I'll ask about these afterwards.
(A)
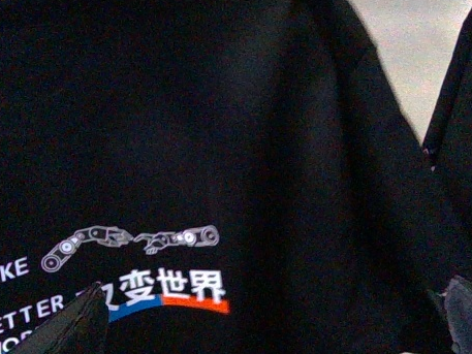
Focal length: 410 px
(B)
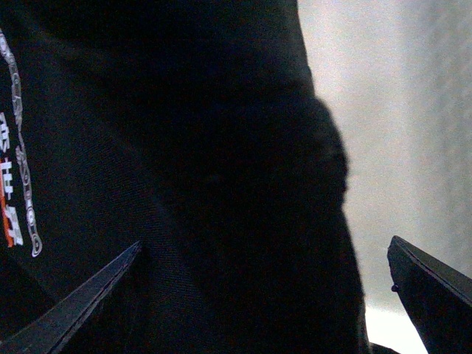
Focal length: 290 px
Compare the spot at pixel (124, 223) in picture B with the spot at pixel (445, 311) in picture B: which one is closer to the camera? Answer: the spot at pixel (445, 311) in picture B
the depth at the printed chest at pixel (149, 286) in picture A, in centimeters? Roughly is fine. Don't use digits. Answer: thirty-one centimetres
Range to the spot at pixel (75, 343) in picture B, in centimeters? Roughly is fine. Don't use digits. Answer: six centimetres
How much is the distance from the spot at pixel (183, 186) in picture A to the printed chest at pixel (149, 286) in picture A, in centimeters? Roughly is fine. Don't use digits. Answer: eight centimetres
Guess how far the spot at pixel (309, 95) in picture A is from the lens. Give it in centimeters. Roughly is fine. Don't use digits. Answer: twenty-eight centimetres
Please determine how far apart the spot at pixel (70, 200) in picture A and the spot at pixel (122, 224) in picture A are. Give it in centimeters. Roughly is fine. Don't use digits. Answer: four centimetres
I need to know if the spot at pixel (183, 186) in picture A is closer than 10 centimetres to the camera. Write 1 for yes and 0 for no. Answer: 0
